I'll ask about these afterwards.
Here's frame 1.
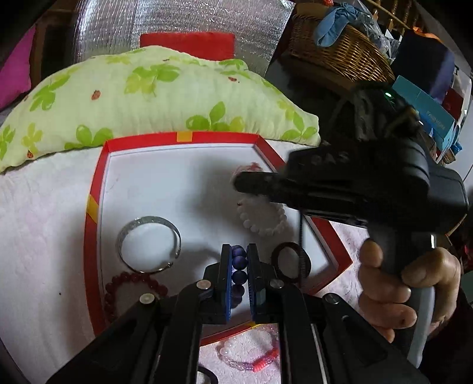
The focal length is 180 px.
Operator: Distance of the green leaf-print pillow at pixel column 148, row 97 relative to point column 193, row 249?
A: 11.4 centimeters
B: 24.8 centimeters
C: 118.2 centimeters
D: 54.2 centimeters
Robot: B: 24.8 centimeters
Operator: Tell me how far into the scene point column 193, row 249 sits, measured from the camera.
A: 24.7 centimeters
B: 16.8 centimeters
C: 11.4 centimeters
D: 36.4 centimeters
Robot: B: 16.8 centimeters
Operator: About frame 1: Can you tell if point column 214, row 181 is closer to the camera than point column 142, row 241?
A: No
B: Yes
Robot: A: No
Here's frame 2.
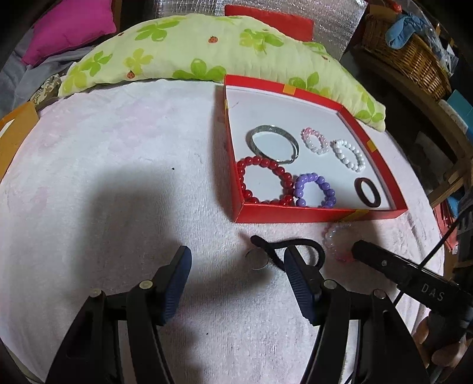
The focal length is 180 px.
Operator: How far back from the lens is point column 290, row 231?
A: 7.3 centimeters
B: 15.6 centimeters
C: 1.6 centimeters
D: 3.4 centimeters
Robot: B: 15.6 centimeters
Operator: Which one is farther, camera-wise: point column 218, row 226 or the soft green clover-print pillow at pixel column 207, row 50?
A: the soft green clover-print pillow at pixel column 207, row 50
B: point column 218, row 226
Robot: A: the soft green clover-print pillow at pixel column 207, row 50
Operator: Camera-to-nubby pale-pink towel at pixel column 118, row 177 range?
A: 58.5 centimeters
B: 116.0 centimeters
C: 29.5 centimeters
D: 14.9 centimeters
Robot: D: 14.9 centimeters
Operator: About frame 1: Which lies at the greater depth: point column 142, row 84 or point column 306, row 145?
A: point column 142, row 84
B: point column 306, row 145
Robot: B: point column 306, row 145
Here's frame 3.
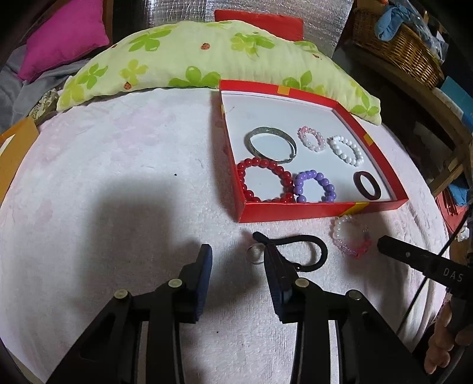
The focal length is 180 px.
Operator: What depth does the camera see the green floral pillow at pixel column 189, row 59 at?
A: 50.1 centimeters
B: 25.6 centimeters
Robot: B: 25.6 centimeters
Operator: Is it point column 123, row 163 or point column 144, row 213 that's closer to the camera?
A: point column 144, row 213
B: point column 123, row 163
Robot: A: point column 144, row 213
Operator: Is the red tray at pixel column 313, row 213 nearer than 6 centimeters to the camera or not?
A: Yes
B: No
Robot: B: No
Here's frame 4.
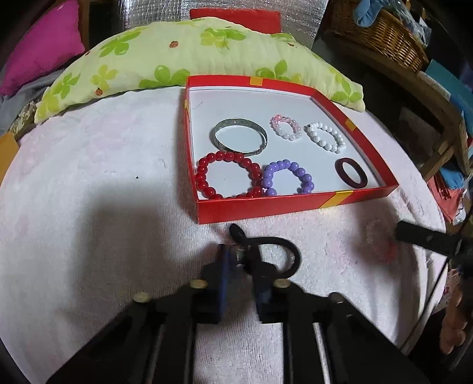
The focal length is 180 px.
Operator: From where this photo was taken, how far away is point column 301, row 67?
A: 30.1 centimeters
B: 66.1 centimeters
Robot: A: 30.1 centimeters
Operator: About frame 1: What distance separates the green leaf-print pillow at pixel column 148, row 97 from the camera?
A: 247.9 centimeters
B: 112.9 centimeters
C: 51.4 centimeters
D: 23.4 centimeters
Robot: D: 23.4 centimeters
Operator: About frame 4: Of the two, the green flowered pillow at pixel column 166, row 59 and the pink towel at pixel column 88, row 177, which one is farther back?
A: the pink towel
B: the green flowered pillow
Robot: B: the green flowered pillow
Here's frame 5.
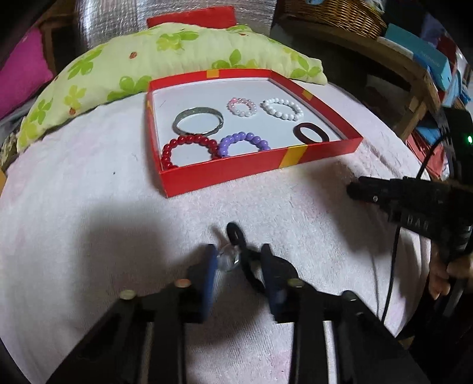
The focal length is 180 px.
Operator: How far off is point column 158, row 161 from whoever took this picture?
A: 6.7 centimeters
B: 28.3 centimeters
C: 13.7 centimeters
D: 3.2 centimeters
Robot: C: 13.7 centimeters
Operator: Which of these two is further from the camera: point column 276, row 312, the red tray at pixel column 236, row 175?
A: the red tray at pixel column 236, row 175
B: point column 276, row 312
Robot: A: the red tray at pixel column 236, row 175
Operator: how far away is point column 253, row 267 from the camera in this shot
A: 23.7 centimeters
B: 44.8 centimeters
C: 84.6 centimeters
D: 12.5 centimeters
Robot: D: 12.5 centimeters
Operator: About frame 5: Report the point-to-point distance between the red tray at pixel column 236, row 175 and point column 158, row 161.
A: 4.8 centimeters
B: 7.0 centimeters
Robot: B: 7.0 centimeters
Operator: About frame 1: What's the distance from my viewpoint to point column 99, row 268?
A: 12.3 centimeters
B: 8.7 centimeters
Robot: A: 12.3 centimeters
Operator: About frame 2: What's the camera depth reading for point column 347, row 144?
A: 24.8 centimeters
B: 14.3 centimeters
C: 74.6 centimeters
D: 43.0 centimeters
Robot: A: 24.8 centimeters
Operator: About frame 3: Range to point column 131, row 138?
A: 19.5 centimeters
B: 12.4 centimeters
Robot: A: 19.5 centimeters
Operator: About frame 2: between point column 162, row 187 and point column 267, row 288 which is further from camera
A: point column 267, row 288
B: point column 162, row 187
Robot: B: point column 162, row 187
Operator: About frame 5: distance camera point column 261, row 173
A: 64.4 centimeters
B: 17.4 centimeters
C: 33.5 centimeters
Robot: B: 17.4 centimeters
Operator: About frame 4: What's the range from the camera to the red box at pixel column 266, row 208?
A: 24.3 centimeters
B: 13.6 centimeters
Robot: B: 13.6 centimeters
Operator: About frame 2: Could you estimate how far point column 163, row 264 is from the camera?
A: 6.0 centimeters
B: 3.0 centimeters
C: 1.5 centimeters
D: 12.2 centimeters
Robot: D: 12.2 centimeters
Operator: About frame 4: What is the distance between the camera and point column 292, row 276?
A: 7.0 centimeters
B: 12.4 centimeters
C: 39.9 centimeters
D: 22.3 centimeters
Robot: B: 12.4 centimeters
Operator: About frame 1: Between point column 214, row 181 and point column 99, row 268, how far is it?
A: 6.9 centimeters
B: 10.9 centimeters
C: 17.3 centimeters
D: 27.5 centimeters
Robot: C: 17.3 centimeters
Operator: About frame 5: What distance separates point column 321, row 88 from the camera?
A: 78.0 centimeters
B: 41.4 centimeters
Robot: B: 41.4 centimeters
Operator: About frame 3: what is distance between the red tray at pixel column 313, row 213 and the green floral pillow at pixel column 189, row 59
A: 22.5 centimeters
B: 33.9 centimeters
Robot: B: 33.9 centimeters
